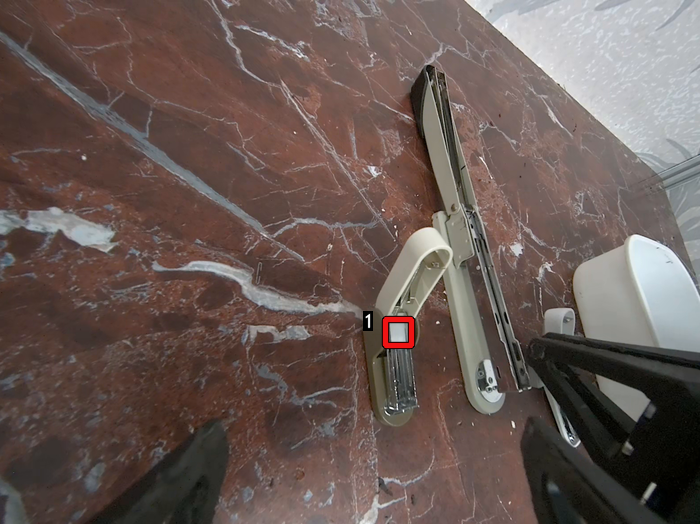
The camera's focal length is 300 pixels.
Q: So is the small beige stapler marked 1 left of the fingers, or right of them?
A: right
